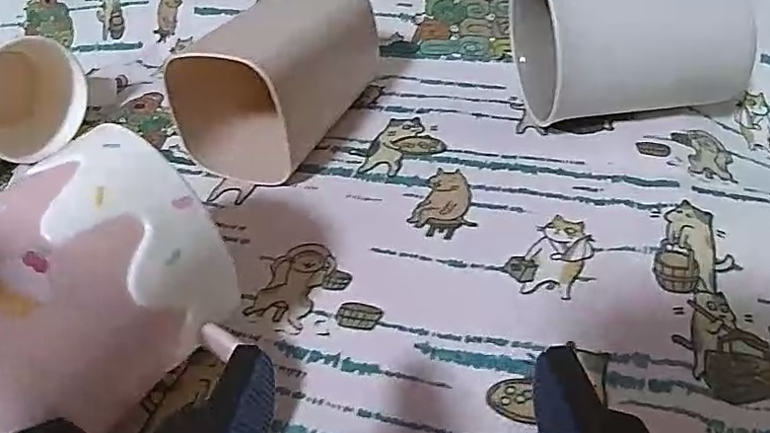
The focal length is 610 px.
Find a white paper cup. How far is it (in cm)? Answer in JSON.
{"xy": [649, 36], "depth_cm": 24.9}
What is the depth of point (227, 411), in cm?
9.3
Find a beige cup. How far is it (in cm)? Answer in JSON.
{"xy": [248, 135], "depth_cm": 31.3}
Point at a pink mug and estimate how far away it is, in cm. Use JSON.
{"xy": [57, 300], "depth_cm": 14.0}
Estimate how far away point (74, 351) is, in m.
0.140
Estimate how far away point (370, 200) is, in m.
0.266
